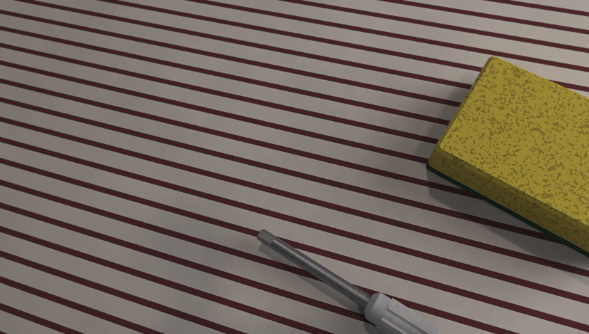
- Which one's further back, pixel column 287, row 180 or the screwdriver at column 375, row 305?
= pixel column 287, row 180
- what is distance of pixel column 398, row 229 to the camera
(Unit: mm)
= 265
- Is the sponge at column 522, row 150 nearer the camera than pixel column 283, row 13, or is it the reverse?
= sponge at column 522, row 150
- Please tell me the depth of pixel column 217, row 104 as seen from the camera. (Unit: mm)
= 309
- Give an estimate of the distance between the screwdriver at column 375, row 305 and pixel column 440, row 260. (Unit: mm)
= 51
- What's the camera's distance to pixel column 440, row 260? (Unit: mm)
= 257
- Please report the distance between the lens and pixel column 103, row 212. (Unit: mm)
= 291
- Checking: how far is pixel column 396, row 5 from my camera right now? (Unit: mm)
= 320
